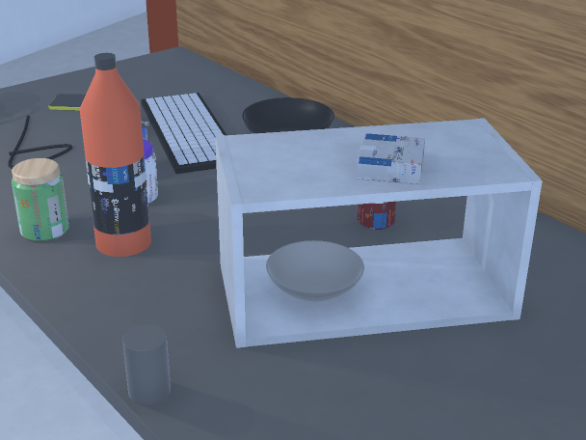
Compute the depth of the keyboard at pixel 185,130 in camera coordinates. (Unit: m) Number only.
1.78
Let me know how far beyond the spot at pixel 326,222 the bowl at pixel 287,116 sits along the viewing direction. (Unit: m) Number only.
0.35
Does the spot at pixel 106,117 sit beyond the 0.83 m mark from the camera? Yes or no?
yes
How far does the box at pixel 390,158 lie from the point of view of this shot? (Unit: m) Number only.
1.13
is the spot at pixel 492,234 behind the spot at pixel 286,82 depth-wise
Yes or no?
no
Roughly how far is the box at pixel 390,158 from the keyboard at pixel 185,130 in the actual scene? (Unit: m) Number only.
0.73
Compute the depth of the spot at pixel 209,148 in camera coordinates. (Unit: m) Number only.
1.70
